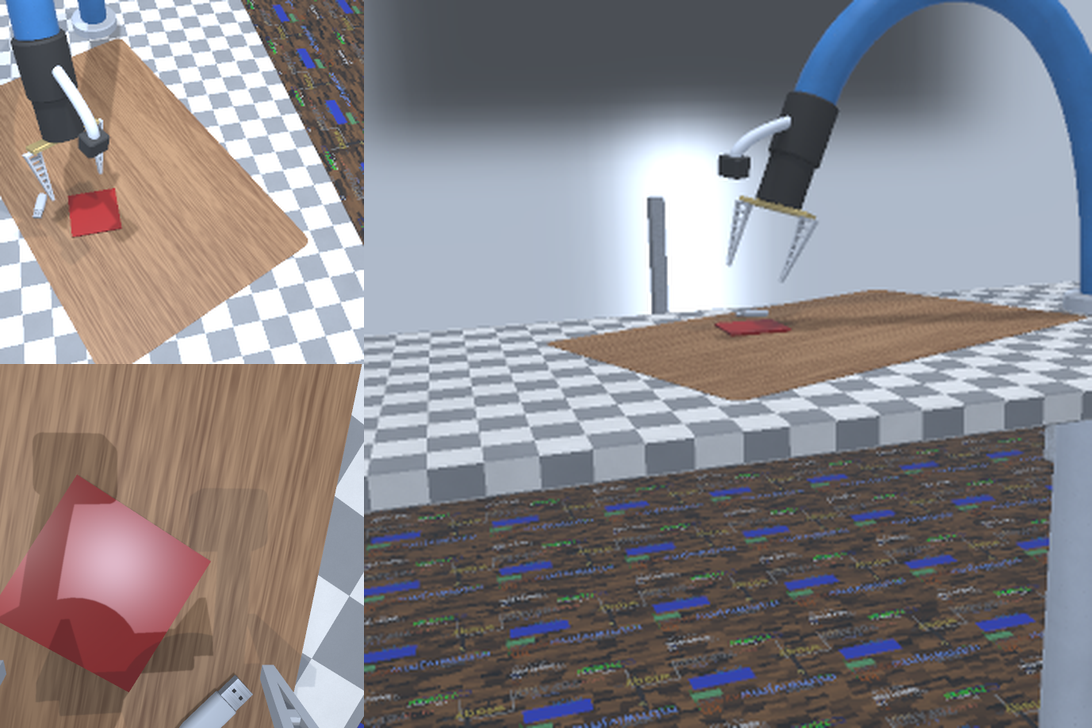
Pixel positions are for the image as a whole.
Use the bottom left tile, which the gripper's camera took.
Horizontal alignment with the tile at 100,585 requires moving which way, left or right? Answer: left
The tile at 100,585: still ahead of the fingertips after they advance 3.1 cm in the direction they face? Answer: yes
